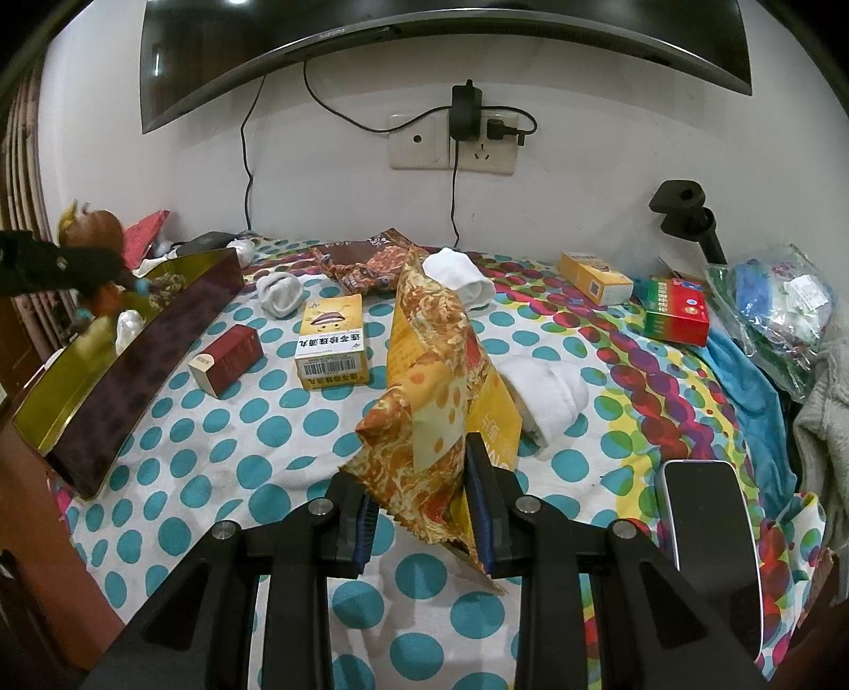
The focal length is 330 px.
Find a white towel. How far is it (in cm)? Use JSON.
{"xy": [449, 267], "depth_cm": 29.2}
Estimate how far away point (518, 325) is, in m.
0.29
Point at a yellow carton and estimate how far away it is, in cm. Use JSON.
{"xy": [331, 343], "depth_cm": 22.4}
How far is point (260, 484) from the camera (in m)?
0.17
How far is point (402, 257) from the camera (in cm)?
33.6
